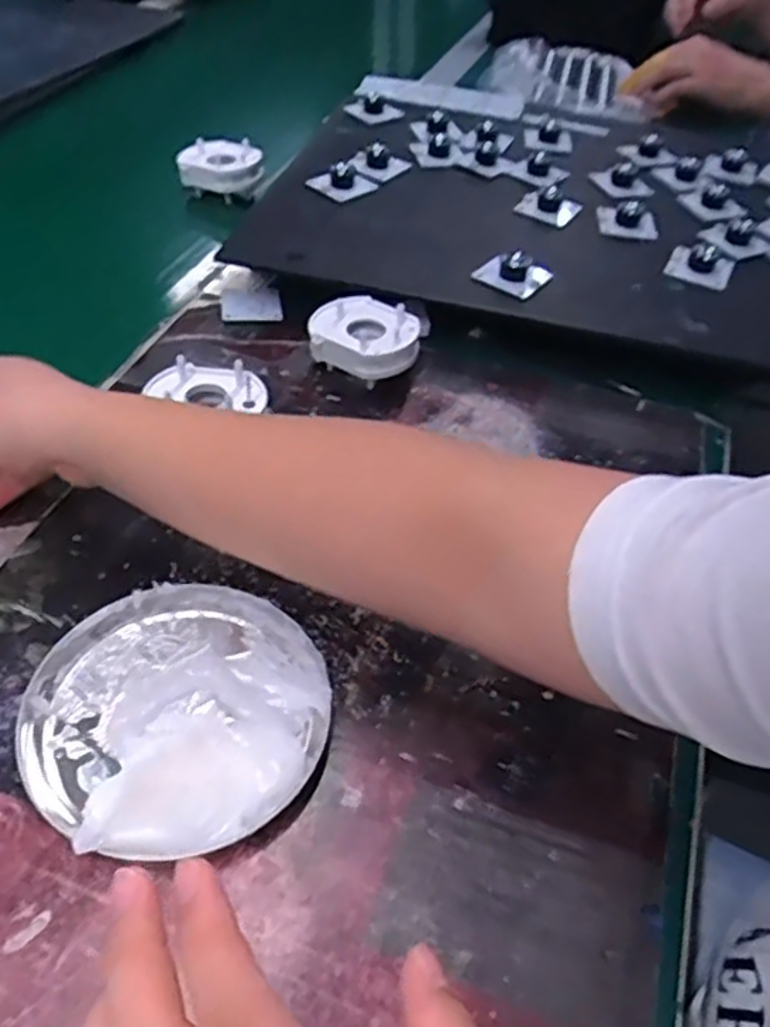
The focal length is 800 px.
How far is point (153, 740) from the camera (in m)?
0.33
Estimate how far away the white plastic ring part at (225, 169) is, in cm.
71.2
